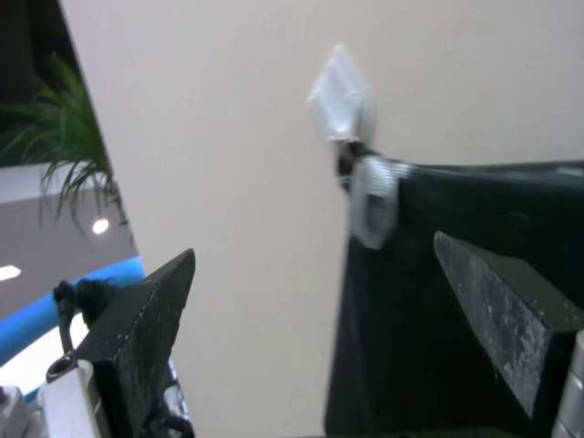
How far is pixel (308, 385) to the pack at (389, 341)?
4.7 in.
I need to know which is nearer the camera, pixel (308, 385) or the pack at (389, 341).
The pack at (389, 341).
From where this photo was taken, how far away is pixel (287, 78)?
9.4 in.
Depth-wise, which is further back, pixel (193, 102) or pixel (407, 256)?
Pixel (193, 102).
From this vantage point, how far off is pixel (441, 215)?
5.5 in.
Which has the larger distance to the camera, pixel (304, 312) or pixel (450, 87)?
Pixel (304, 312).
